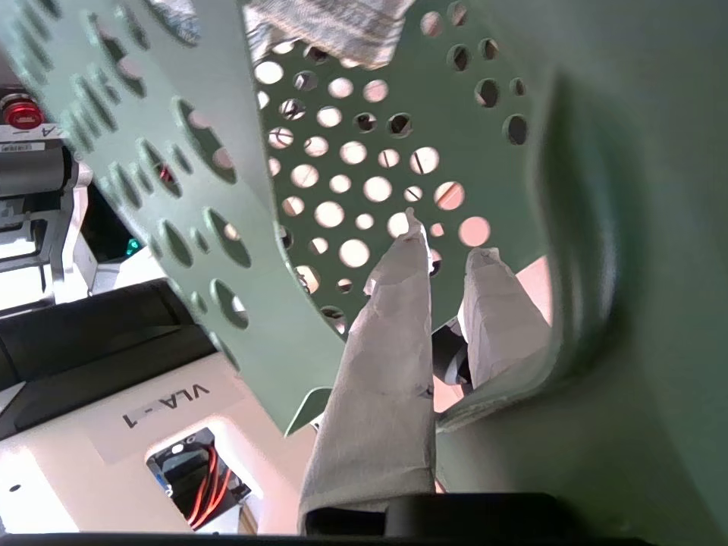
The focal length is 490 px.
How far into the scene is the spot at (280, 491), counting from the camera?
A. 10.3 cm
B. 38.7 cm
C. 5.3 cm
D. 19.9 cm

B

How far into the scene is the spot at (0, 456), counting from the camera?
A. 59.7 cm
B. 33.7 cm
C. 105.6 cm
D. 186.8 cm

B

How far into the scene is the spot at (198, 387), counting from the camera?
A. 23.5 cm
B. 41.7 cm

B

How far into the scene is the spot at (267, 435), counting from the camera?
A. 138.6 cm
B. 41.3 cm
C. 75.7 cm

B

